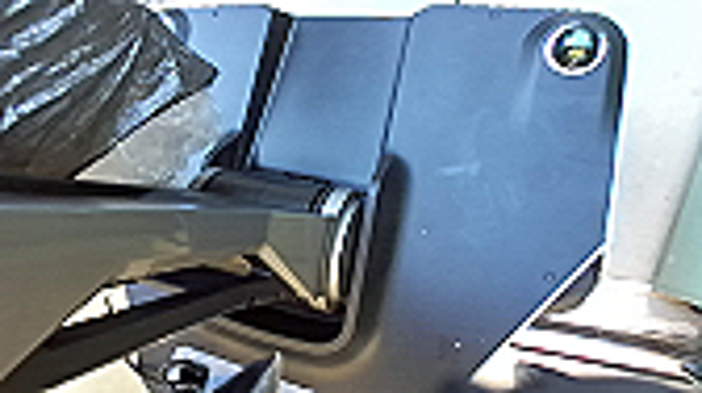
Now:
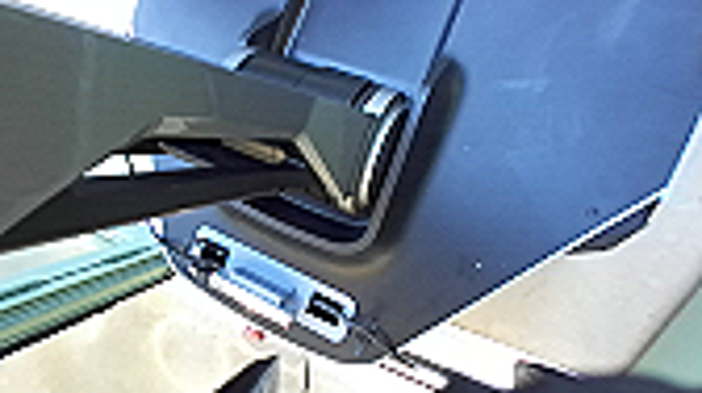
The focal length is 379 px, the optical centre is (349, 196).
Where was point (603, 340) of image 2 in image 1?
out of view
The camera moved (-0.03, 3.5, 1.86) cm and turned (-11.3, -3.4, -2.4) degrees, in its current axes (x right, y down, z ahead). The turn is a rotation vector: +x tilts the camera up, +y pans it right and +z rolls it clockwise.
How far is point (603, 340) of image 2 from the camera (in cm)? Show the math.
Same point in image 1: out of view, so can't triangulate
Estimated depth: about 58.4 cm
